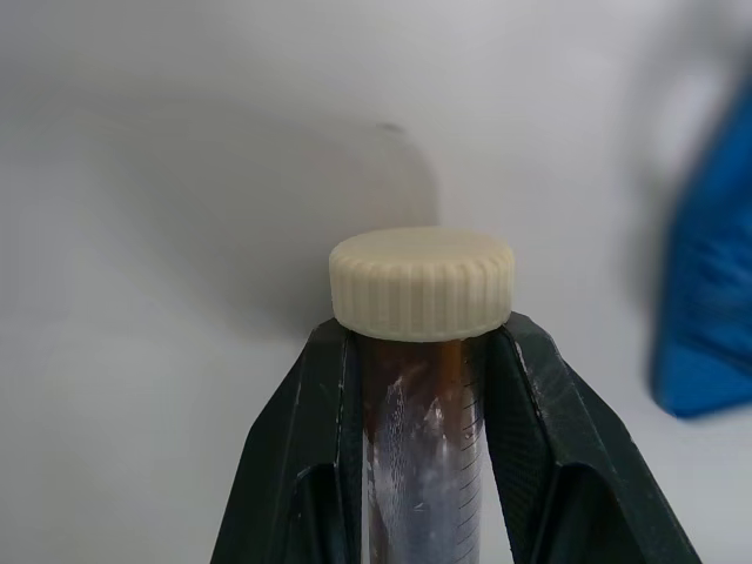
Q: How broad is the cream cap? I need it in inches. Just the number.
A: 1.3
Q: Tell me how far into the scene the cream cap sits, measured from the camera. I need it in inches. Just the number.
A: 2.8
